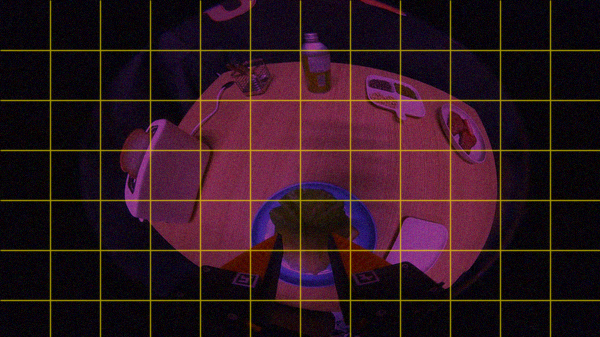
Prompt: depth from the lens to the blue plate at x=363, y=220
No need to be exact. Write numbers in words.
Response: nine inches

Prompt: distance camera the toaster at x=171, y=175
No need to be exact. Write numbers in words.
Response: eight inches

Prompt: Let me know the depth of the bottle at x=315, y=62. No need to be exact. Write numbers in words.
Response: nine inches

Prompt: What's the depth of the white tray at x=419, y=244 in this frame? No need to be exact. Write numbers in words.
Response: eight inches

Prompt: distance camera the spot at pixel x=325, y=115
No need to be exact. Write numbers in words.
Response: twelve inches

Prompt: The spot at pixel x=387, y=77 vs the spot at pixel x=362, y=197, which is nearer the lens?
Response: the spot at pixel x=362, y=197

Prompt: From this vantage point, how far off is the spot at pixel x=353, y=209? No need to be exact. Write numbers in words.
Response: nine inches

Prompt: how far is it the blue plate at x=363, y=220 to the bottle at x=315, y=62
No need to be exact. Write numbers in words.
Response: fourteen inches

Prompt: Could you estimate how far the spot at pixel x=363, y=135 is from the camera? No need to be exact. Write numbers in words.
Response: eleven inches

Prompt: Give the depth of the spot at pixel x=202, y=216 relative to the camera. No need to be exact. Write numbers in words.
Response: twelve inches

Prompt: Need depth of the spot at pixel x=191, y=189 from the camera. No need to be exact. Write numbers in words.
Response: eleven inches

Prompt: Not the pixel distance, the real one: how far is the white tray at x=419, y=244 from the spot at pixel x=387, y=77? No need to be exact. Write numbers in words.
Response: twenty-one inches

